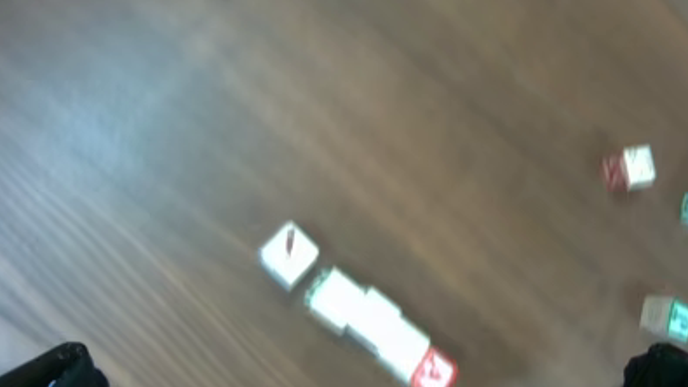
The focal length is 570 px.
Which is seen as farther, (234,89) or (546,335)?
(546,335)

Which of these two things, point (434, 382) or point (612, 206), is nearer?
point (434, 382)

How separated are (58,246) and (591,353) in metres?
0.43

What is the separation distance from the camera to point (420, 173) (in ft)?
1.50

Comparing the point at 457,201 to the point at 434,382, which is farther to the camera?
the point at 457,201

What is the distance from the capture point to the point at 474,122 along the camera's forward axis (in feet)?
1.57

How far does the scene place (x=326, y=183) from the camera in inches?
17.19

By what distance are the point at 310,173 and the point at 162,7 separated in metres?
0.16

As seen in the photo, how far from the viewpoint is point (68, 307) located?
38.1 cm

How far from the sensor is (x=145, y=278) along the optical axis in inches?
15.56

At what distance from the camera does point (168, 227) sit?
40.3 centimetres

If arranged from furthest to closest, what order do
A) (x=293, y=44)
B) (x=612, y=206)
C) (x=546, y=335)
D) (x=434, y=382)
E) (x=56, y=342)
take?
(x=612, y=206) > (x=546, y=335) > (x=293, y=44) > (x=434, y=382) > (x=56, y=342)

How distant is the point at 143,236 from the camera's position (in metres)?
0.40

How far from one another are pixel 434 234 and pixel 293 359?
146mm

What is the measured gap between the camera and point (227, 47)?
428 mm

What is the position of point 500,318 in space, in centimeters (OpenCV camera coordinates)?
(12.9, 10.2, 46.3)

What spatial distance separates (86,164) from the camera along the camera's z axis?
15.49 inches

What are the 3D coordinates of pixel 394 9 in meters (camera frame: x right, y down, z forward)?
(0.043, -0.155, 0.470)

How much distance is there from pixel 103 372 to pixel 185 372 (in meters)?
0.05

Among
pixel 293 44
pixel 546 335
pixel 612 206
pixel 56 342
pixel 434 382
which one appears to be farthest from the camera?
pixel 612 206

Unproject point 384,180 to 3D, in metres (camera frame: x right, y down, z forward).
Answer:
(0.032, -0.011, 0.450)

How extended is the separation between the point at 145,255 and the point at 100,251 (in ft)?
0.10

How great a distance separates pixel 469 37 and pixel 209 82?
22.6 centimetres
